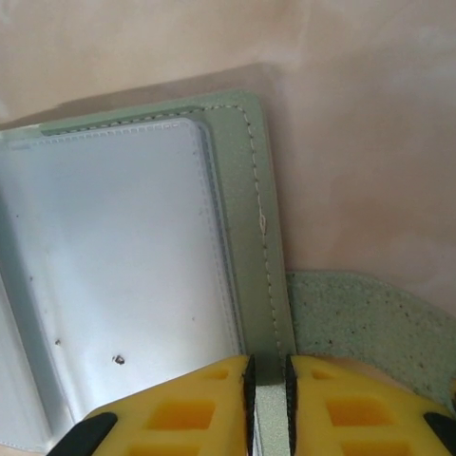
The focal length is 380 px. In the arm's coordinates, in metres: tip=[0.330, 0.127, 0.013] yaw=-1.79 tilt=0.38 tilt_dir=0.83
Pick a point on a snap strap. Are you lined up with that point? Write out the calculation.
Snap strap: at (383, 332)
Going straight down, the gripper lands at: (271, 373)
Offset right in the image ≈ 0.025 m
Offset up in the image ≈ 0.015 m
Image right, in the arm's axes = (cos(yaw), sin(yaw)) = (cos(-1.79), sin(-1.79)) = (-0.217, -0.976)
Image up, in the arm's axes = (-sin(yaw), cos(yaw)) = (0.976, -0.217)
Move = offset right × image right + offset up × image up = 0.025 × (-0.217, -0.976) + 0.015 × (0.976, -0.217) = (0.009, -0.028) m
New position = tip + move = (0.330, 0.127) + (0.009, -0.028) = (0.339, 0.099) m
Distance to move = √(0.009² + (-0.028)²) = 0.029 m
Lined up (within 0.02 m)? 0.029 ≥ 0.02, so no
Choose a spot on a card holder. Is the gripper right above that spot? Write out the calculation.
Card holder: at (262, 237)
Going straight down, the gripper lands at: (271, 373)
Offset right in the image ≈ -0.002 m
Offset up in the image ≈ 0.035 m
Image right, in the arm's axes = (cos(yaw), sin(yaw)) = (cos(-1.79), sin(-1.79)) = (-0.217, -0.976)
Image up, in the arm's axes = (-sin(yaw), cos(yaw)) = (0.976, -0.217)
Move = offset right × image right + offset up × image up = -0.002 × (-0.217, -0.976) + 0.035 × (0.976, -0.217) = (0.035, -0.006) m
New position = tip + move = (0.330, 0.127) + (0.035, -0.006) = (0.365, 0.121) m
Distance to move = √(0.035² + (-0.006)²) = 0.036 m
Lined up (within 0.02 m)? 0.036 ≥ 0.02, so no
